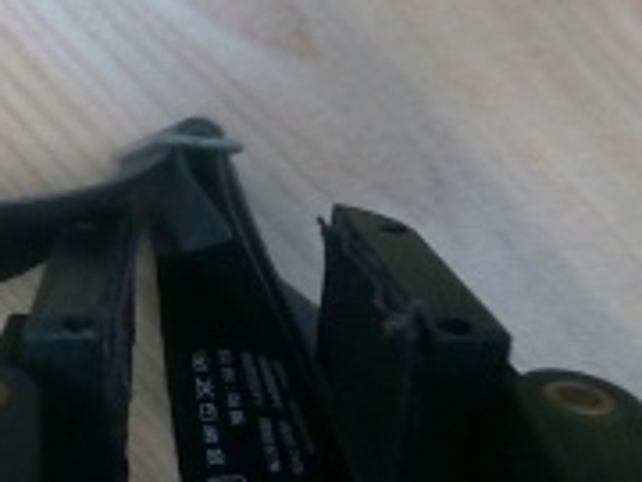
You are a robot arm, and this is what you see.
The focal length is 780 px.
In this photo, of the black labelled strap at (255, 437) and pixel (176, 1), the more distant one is pixel (176, 1).
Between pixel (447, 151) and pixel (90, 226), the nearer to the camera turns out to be pixel (90, 226).
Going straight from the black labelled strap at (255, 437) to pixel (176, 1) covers 0.074 m.
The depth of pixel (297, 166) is 0.128 m.
